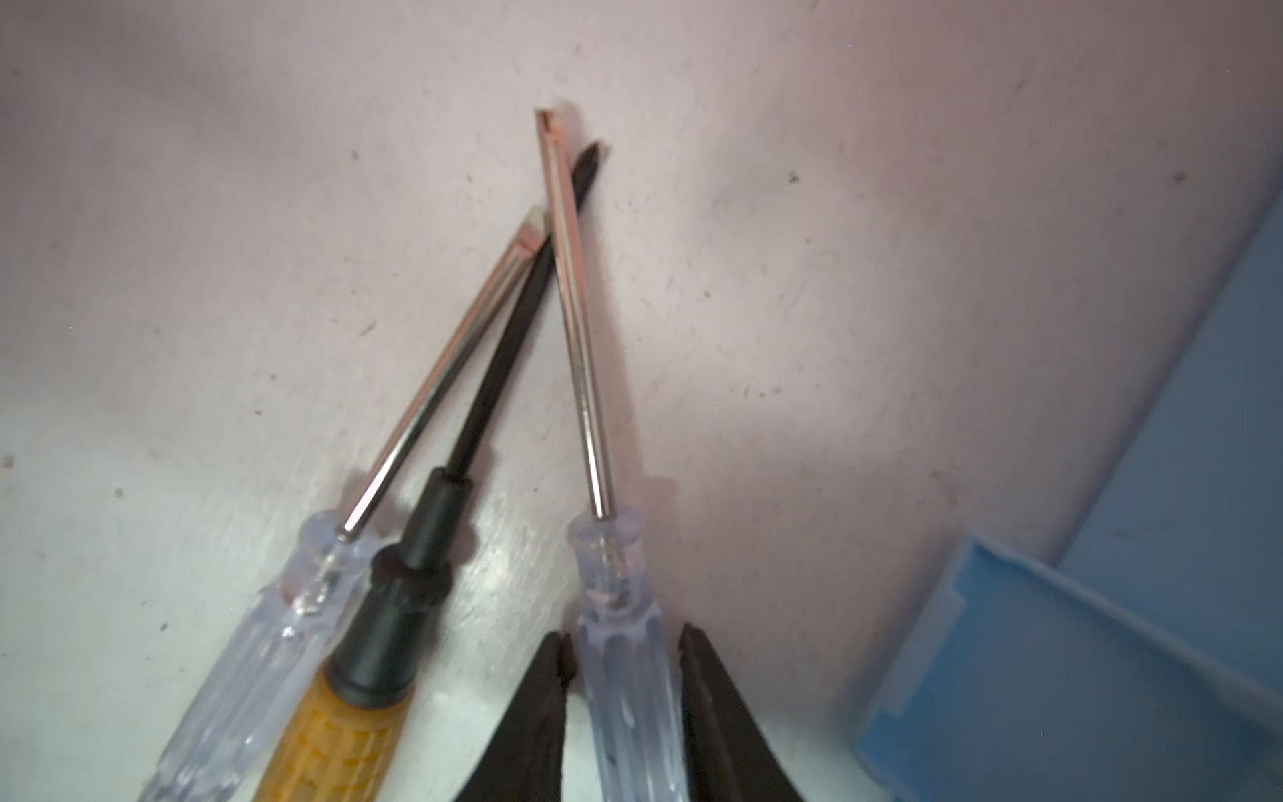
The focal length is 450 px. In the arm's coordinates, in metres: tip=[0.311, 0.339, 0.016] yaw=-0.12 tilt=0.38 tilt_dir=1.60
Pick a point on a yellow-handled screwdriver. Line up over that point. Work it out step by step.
Yellow-handled screwdriver: pixel (333, 735)
Spot straight below the gripper: (610, 655)
Offset right in the picture ~ -0.051 m
Offset up in the picture ~ -0.006 m
Picture right, in the arm's axes = (cos(yaw), sin(yaw)) = (cos(-0.12), sin(-0.12)) = (0.993, -0.120)
Picture up, in the arm's axes = (-sin(yaw), cos(yaw)) = (0.120, 0.993)
Move = offset right * picture right + offset up * picture up = -0.051 * (0.993, -0.120) + (-0.006) * (0.120, 0.993) = (-0.051, 0.000) m
Goal = tip + move = (0.311, 0.339) + (-0.051, 0.000) = (0.260, 0.339) m
Distance to move = sqrt((-0.051)**2 + 0.000**2) = 0.051 m
Lined up before moving (within 0.02 m)? 0.051 >= 0.02, so no
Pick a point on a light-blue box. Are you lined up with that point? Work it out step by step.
Light-blue box: pixel (1082, 667)
Spot straight below the gripper: (610, 655)
Offset right in the picture ~ 0.074 m
Offset up in the picture ~ 0.015 m (measured parallel to the ground, though from here the point appears below the landing spot)
Picture right, in the arm's axes = (cos(yaw), sin(yaw)) = (cos(-0.12), sin(-0.12)) = (0.993, -0.120)
Picture up, in the arm's axes = (-sin(yaw), cos(yaw)) = (0.120, 0.993)
Move = offset right * picture right + offset up * picture up = 0.074 * (0.993, -0.120) + 0.015 * (0.120, 0.993) = (0.075, 0.006) m
Goal = tip + move = (0.311, 0.339) + (0.075, 0.006) = (0.386, 0.345) m
Distance to move = sqrt(0.075**2 + 0.006**2) = 0.075 m
Lined up (within 0.02 m)? 0.075 >= 0.02, so no
